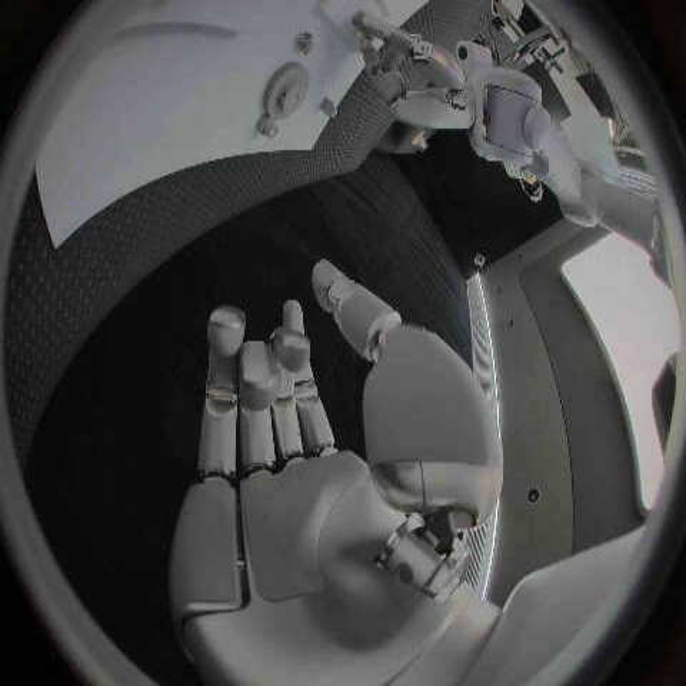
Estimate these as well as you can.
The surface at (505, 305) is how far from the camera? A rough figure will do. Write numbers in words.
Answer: Two hundred eight centimetres
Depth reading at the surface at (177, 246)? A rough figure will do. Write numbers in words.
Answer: Nineteen centimetres
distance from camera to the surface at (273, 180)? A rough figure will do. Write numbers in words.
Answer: Thirty centimetres
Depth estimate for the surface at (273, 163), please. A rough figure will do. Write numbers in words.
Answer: Twenty-six centimetres
